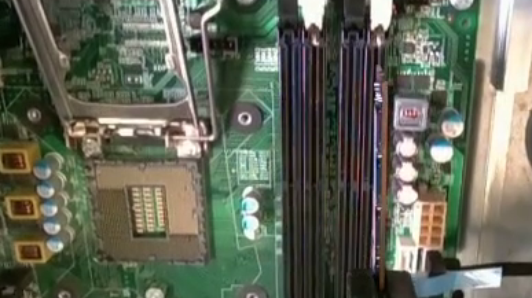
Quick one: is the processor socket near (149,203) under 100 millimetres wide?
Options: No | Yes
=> Yes
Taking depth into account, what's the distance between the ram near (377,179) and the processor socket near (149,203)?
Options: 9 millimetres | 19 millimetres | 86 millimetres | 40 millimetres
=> 86 millimetres
